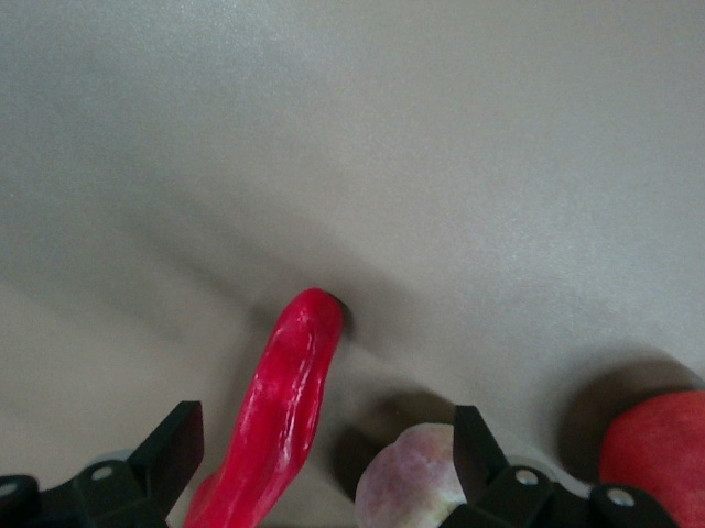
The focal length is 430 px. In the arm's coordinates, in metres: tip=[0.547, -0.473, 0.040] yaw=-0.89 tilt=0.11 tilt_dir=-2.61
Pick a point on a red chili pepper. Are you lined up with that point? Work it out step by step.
Red chili pepper: at (281, 414)
Where the gripper would land: (336, 377)
Gap right in the picture ≈ -0.020 m
Gap up in the picture ≈ 0.001 m
Picture right, in the arm's axes = (cos(yaw), sin(yaw)) = (cos(-0.89), sin(-0.89)) = (0.629, -0.777)
Picture up, in the arm's axes = (-sin(yaw), cos(yaw)) = (0.777, 0.629)
Move = gap right * picture right + gap up * picture up = -0.020 * (0.629, -0.777) + 0.001 * (0.777, 0.629) = (-0.012, 0.016) m
New position = tip + move = (0.547, -0.473) + (-0.012, 0.016) = (0.535, -0.457) m
Distance to move = sqrt((-0.012)^2 + 0.016^2) = 0.02000 m
Lined up (within 0.02 m)? 0.02000 >= 0.02, so no
